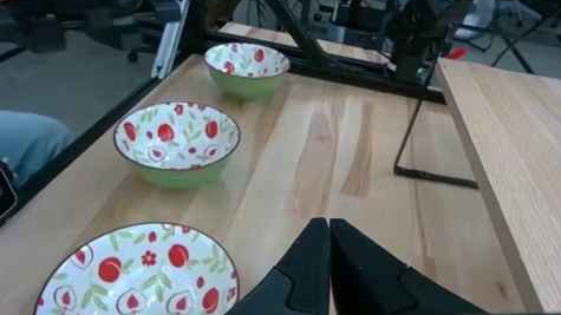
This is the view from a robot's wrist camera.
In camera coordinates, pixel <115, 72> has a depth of 242.1 cm.
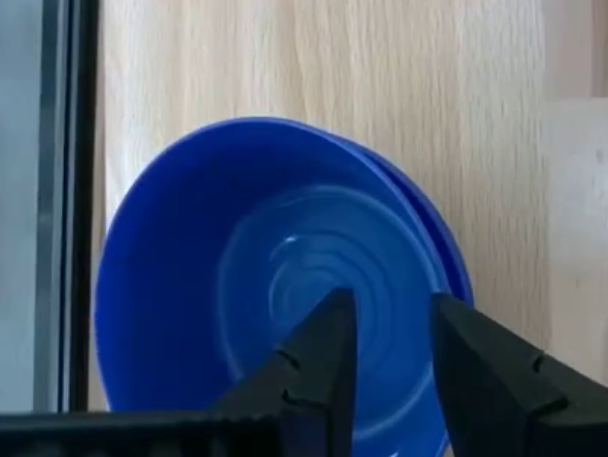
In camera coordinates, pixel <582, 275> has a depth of 28.1 cm.
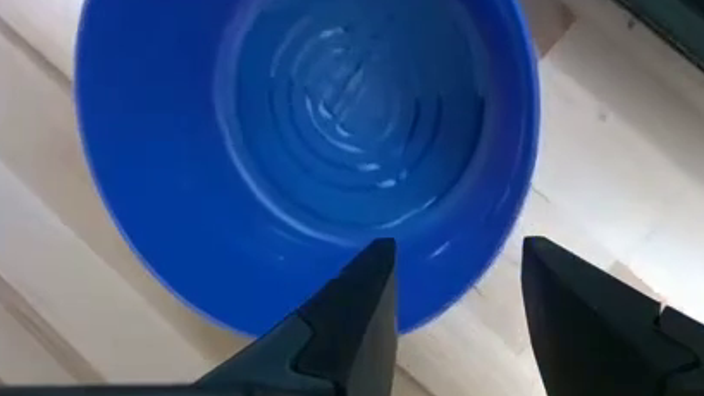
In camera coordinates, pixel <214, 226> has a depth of 17.6 cm.
